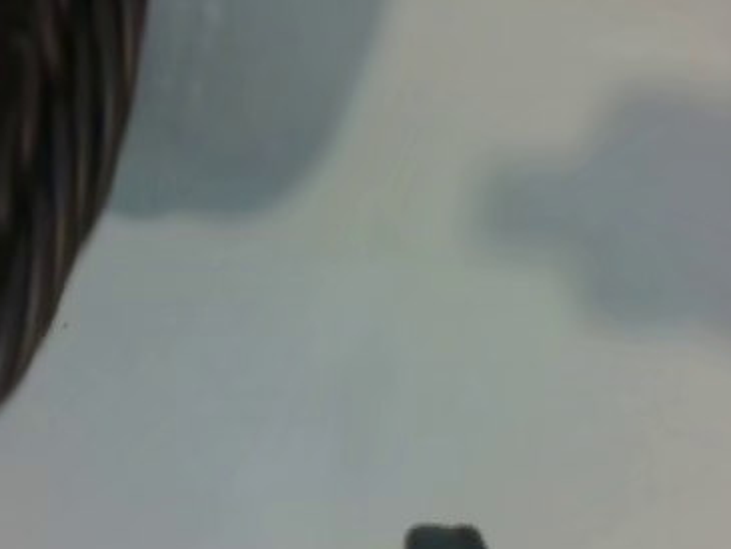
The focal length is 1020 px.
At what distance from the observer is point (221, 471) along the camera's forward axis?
1.124ft

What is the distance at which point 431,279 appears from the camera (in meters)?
0.36

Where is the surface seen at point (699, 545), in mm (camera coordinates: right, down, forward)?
(105, 86, 331)

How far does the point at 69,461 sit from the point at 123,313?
0.176ft

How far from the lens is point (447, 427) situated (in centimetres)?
34.4

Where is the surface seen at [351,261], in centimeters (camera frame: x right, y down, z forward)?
(-0.5, -0.5, 35.6)

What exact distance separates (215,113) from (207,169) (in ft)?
0.07

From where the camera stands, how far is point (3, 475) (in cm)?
34.5

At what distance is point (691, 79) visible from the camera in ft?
1.20

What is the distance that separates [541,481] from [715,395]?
0.208ft

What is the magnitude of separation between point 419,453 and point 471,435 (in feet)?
0.06

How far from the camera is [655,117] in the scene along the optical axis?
1.192 ft

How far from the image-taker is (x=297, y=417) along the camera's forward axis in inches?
13.59

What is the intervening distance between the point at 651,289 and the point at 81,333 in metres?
0.20

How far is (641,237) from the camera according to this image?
0.36 m

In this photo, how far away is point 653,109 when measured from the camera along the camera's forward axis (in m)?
0.36

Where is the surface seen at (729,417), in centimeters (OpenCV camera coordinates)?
(11.8, 4.6, 34.1)

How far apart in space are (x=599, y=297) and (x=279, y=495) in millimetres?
127
